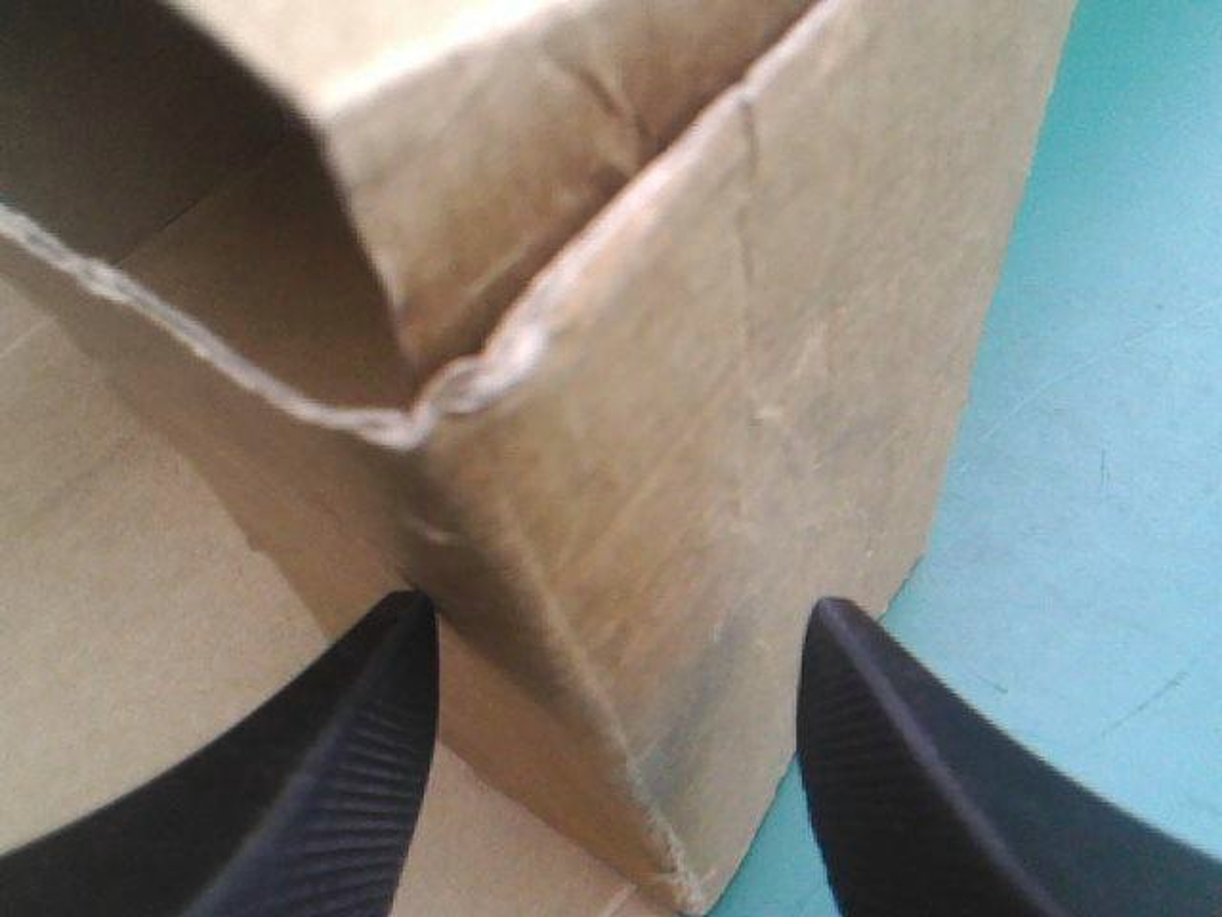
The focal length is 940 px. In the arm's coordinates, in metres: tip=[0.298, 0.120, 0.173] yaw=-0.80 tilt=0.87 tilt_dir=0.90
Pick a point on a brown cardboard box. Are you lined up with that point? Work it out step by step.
Brown cardboard box: at (694, 430)
Where the gripper would land if it went straight down: (619, 662)
Gap right in the picture ≈ 0.013 m
Gap up in the picture ≈ 0.015 m
Picture right, in the arm's axes = (cos(yaw), sin(yaw)) = (cos(-0.80), sin(-0.80)) = (0.697, -0.717)
Picture up, in the arm's axes = (-sin(yaw), cos(yaw)) = (0.717, 0.697)
Move = gap right × picture right + gap up × picture up = 0.013 × (0.697, -0.717) + 0.015 × (0.717, 0.697) = (0.020, 0.001) m
Goal = tip + move = (0.298, 0.120) + (0.020, 0.001) = (0.318, 0.121) m
Length of the move = √(0.020² + 0.001²) = 0.02002 m
Lined up (within 0.02 m)? 0.02002 ≥ 0.02, so no
